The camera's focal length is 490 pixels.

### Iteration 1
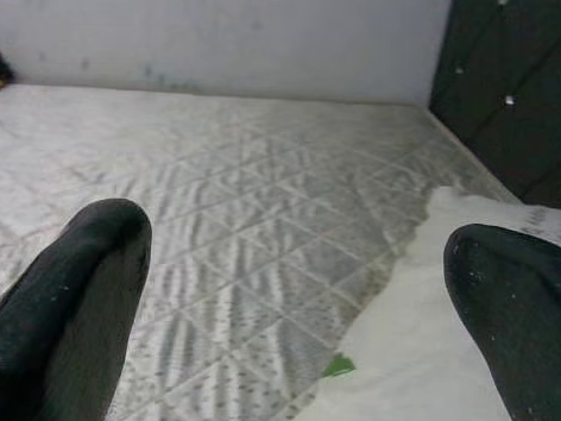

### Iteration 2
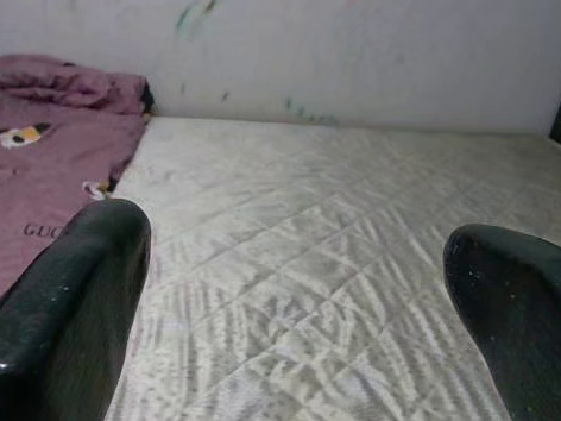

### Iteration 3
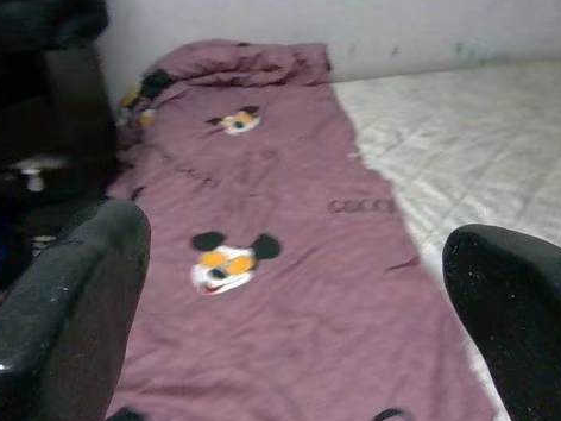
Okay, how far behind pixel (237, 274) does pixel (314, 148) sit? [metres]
0.265 m
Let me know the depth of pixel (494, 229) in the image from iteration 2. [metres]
0.096 m
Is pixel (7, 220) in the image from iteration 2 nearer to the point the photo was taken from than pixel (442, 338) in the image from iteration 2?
nope
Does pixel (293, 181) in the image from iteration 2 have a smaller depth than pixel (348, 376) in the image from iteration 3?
nope
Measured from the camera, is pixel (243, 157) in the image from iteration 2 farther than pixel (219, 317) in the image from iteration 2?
yep
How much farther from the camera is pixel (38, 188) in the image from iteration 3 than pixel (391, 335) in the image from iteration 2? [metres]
0.344 m
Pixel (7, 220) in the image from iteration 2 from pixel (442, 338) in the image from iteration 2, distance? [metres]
0.692 m
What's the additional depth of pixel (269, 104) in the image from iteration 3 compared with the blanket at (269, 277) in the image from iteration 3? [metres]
0.464 m
